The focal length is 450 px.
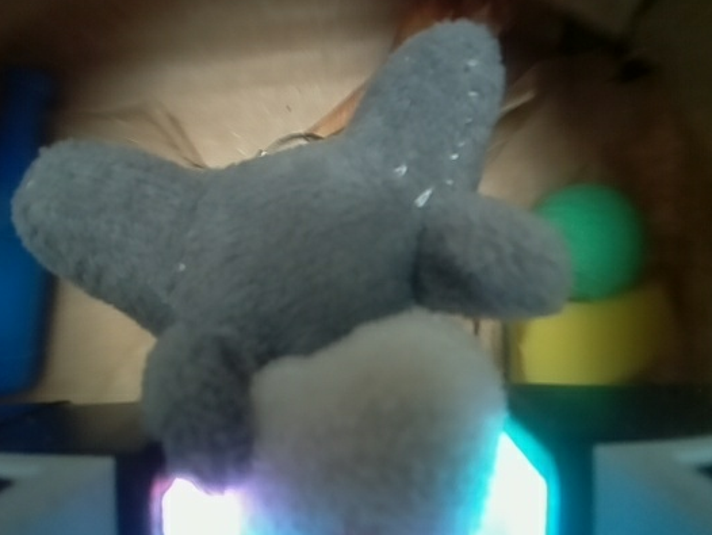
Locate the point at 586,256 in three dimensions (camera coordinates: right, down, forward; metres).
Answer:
(0.075, -0.004, 0.147)

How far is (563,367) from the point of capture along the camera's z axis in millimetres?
153

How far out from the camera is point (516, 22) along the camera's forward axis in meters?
0.160

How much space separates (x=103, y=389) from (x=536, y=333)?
0.530 feet

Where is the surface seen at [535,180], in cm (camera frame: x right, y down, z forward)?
(6.8, -3.3, 17.1)

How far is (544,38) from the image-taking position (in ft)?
0.536

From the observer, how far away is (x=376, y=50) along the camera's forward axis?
16.5 centimetres

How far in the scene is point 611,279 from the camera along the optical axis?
14.7 cm

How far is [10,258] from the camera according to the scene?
0.137m

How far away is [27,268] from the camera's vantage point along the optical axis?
0.142 metres

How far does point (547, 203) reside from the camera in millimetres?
158

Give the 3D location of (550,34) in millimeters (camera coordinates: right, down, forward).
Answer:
(72, -86, 162)

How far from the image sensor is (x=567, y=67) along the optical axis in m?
0.165
